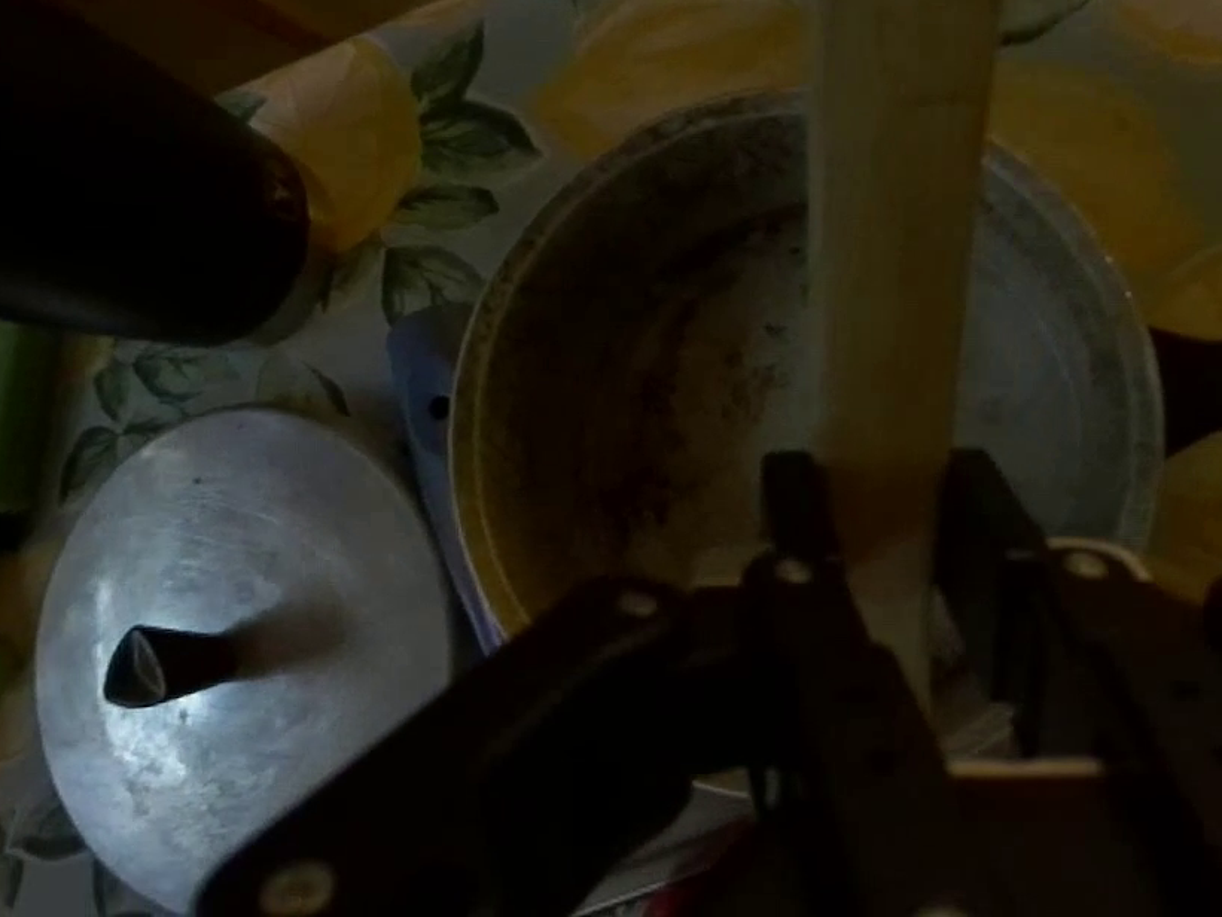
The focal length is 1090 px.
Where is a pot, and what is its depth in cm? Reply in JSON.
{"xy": [1067, 276], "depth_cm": 24.9}
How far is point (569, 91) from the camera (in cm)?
34.9
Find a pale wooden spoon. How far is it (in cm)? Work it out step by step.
Pixel: (904, 145)
Endpoints: (812, 221), (976, 224)
Span in the image = sqrt((976 - 812)^2 + (224 - 221)^2) = 164 px
Actual span ≈ 2.0 cm
Distance = focal length * actual span / span in the image = 1090 * 2.0 / 164 = 13.3 cm
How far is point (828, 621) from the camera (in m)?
0.114
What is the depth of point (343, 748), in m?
0.316
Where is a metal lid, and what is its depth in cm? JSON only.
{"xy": [234, 545], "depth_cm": 33.5}
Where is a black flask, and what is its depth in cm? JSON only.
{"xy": [55, 128], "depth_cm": 26.7}
